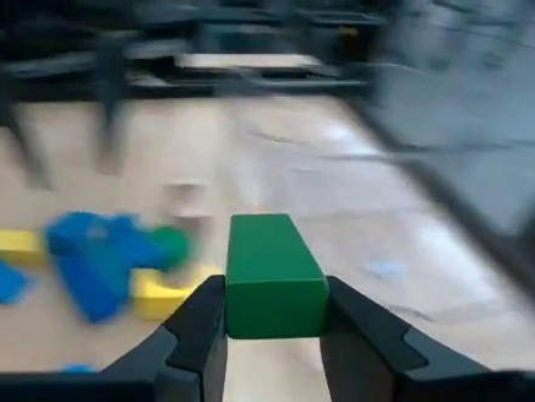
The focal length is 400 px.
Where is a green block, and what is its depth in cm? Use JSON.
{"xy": [277, 283], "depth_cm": 9.4}
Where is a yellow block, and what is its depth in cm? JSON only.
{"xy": [16, 245], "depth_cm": 34.5}
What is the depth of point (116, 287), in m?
0.323
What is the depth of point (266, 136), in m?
0.551
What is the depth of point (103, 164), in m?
0.470
